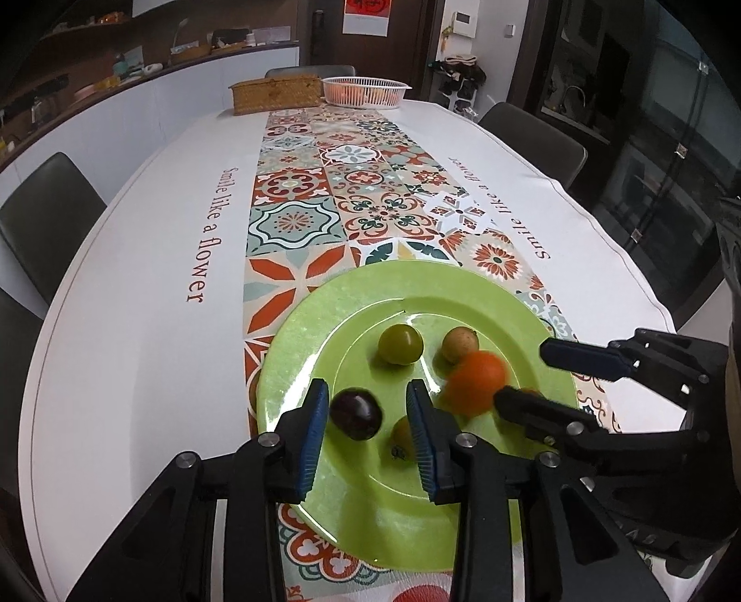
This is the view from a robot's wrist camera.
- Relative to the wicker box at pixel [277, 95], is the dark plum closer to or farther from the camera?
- Closer.
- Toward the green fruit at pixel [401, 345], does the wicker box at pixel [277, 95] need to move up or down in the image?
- Down.
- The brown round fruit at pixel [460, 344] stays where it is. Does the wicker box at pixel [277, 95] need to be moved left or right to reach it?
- Right.
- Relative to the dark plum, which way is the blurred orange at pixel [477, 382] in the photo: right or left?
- Right.
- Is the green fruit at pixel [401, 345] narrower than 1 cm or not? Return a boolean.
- False
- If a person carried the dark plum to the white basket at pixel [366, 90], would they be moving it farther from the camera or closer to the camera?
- Farther.
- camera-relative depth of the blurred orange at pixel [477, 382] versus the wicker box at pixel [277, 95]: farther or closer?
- Closer.
